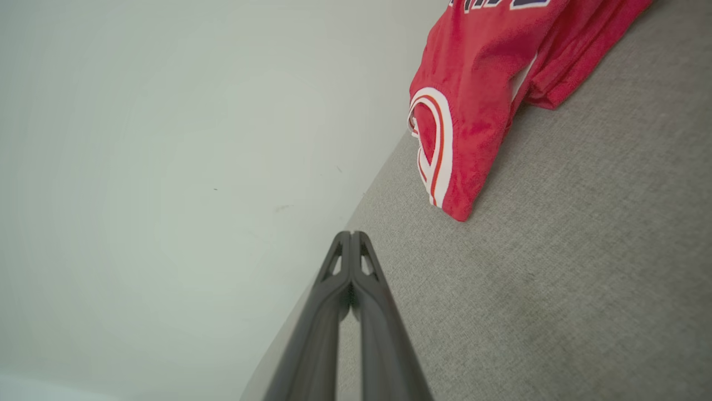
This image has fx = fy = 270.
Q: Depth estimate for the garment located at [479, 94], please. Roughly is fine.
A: From where the picture was taken, the garment located at [479, 94] is about 16 cm away.
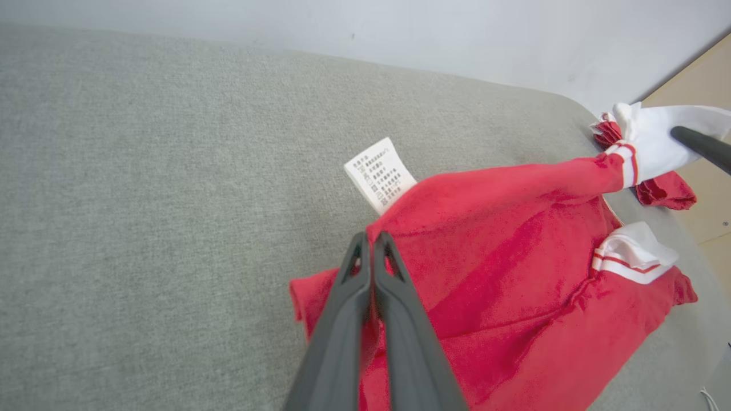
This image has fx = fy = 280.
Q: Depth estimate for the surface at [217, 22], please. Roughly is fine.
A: From where the picture was taken, the surface at [217, 22] is about 46 cm away.
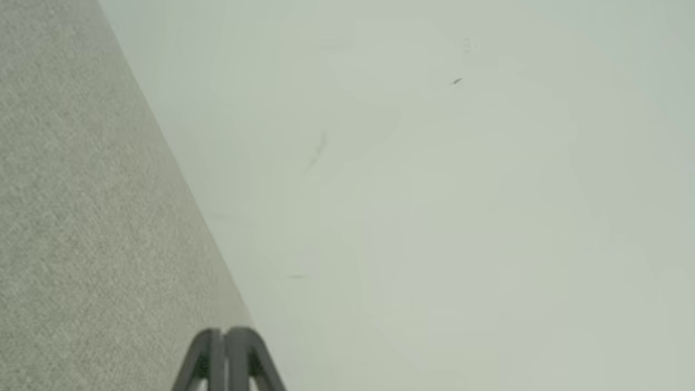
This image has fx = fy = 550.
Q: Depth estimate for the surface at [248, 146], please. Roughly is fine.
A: From where the picture was taken, the surface at [248, 146] is about 51 cm away.
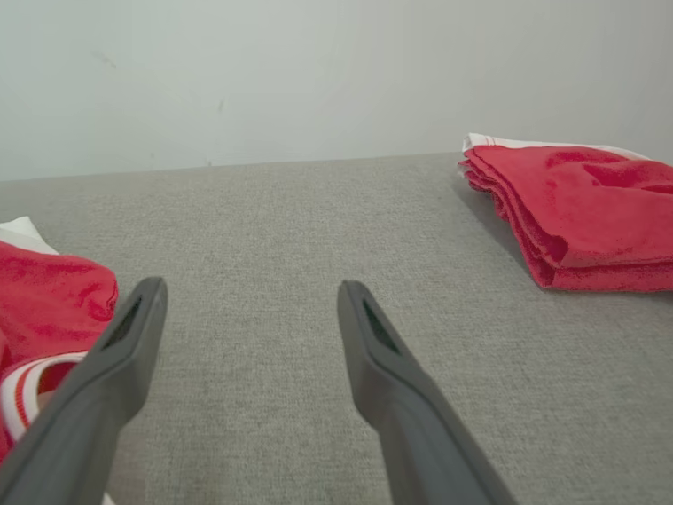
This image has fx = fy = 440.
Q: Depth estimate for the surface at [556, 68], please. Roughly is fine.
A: From where the picture was taken, the surface at [556, 68] is about 69 cm away.
